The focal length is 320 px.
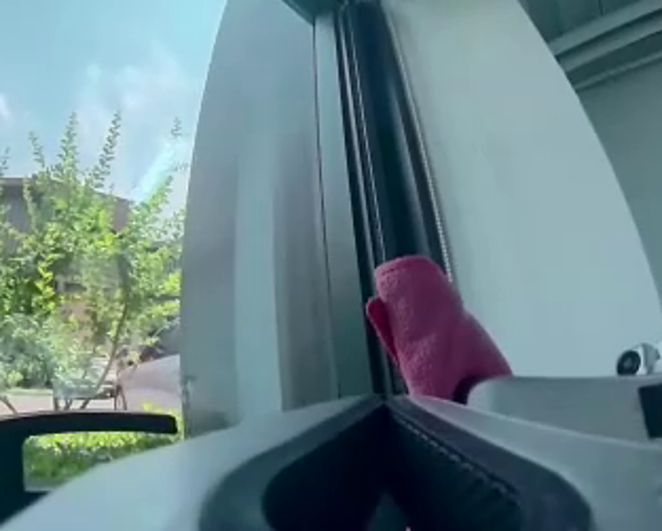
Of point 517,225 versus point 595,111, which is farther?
point 595,111

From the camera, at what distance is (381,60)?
1.549 ft

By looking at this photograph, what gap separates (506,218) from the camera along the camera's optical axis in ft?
1.11

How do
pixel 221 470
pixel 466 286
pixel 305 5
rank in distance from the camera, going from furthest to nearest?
1. pixel 305 5
2. pixel 466 286
3. pixel 221 470

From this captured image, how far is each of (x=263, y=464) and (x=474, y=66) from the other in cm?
51.5

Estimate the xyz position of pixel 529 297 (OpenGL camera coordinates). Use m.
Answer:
(0.217, -0.039, -0.311)

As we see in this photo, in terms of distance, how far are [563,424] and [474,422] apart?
0.04m

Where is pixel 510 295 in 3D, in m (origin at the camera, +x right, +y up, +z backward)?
(0.203, -0.037, -0.328)

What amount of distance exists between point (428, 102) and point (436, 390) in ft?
1.50

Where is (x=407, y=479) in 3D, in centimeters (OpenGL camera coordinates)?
(2.4, -7.3, -9.7)

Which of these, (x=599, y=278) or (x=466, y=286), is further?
(x=466, y=286)

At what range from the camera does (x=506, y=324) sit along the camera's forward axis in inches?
12.87

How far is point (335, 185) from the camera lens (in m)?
0.43

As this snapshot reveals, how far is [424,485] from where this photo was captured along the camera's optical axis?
87 millimetres

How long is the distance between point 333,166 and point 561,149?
29.8 centimetres

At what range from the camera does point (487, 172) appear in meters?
0.36

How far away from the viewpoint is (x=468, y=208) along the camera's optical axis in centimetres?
37.7

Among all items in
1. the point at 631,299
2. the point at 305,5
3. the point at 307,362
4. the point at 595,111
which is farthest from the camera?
the point at 595,111

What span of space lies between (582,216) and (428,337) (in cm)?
28.9

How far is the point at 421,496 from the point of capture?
89 mm

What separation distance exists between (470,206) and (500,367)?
0.30 meters

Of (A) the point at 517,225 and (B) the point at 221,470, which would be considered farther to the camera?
(A) the point at 517,225

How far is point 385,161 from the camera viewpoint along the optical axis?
0.42 m
